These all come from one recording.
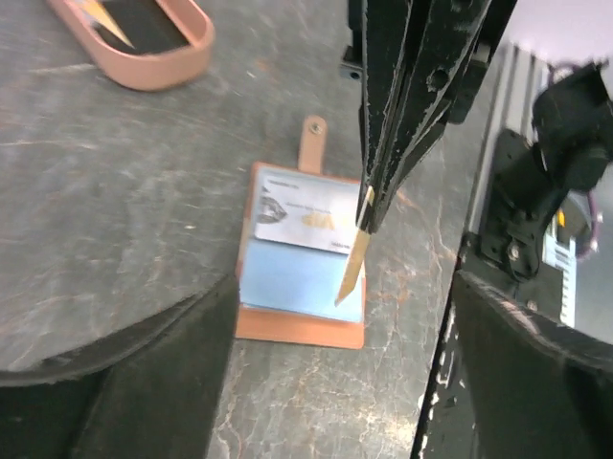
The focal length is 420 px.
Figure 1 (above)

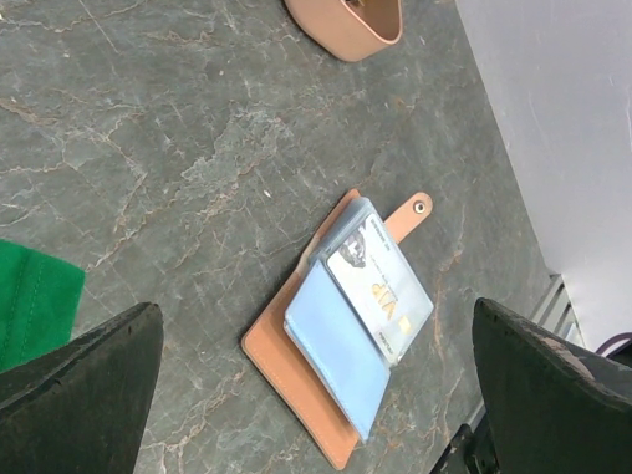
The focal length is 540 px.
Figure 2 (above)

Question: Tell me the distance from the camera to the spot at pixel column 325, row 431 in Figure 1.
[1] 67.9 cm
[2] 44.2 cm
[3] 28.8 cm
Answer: [3]

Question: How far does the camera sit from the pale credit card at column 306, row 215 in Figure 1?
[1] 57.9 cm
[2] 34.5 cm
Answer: [2]

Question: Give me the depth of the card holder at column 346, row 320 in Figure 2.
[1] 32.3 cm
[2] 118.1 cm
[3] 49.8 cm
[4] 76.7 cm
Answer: [1]

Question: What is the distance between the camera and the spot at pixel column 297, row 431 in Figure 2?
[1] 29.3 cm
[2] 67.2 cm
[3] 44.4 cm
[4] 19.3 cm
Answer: [1]

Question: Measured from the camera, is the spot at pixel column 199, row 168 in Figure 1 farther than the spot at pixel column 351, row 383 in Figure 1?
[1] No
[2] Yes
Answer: [2]

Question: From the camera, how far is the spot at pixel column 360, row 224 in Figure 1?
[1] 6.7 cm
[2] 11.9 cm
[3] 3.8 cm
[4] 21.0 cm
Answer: [4]

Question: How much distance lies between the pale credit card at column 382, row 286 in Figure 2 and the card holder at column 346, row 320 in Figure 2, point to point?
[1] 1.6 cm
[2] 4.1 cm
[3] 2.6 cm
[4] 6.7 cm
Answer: [2]

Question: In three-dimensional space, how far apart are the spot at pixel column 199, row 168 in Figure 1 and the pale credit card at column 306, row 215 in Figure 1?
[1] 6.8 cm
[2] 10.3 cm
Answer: [2]

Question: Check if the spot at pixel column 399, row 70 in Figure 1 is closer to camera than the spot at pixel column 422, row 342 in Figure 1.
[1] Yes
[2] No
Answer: [1]

